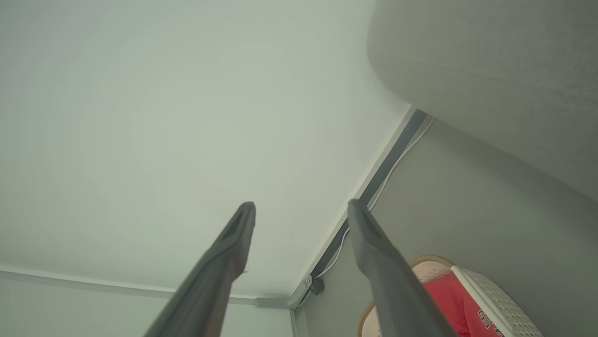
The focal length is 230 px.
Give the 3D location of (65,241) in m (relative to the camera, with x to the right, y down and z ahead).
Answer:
(-0.733, 0.171, 0.698)

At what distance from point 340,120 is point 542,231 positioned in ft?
1.574

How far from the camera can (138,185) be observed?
646mm

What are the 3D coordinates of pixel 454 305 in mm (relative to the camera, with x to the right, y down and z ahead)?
(259, 196, 373)

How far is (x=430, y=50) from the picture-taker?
24.1cm

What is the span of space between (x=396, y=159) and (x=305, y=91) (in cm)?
36.6

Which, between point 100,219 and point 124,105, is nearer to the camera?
point 124,105

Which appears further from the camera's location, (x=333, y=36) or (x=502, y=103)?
(x=333, y=36)

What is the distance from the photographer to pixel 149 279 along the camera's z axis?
848 millimetres

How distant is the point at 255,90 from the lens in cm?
56.3

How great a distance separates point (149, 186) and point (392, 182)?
0.729 meters

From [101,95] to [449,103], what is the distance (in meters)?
0.677

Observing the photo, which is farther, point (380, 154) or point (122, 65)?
point (380, 154)

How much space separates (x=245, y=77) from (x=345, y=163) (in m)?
0.374

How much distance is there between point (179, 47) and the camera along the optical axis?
488 millimetres

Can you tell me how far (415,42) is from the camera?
0.266m

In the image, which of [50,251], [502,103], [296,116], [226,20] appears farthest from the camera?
[50,251]

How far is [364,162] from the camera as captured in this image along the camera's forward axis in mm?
737

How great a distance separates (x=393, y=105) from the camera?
0.649 meters

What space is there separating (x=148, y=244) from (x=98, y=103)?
0.457m

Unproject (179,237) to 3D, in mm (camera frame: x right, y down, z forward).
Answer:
(-400, 168, 771)

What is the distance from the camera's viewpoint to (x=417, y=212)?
622 mm

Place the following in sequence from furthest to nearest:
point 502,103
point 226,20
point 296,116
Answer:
point 296,116 → point 226,20 → point 502,103
